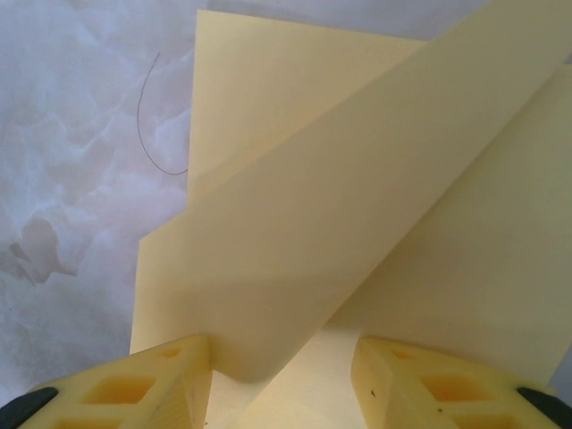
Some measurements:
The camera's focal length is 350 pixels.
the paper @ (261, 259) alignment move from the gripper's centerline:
Left by 0.3 inches; up by 0.9 inches.
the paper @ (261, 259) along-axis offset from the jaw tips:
0.3 inches.
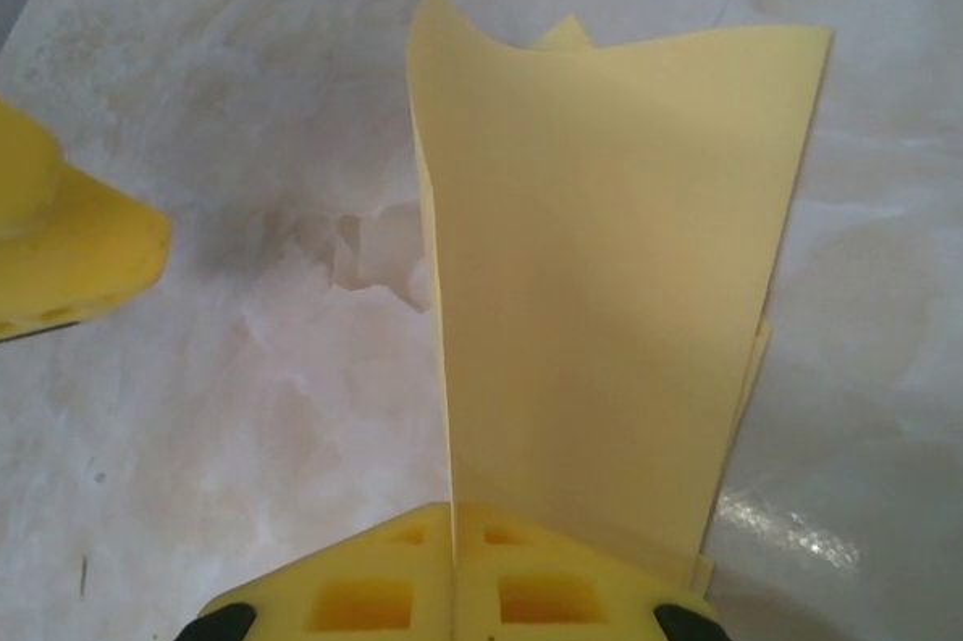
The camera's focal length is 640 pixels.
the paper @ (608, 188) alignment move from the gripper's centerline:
Right by 1.2 inches; up by 1.4 inches.
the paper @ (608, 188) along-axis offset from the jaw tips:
2.3 inches.
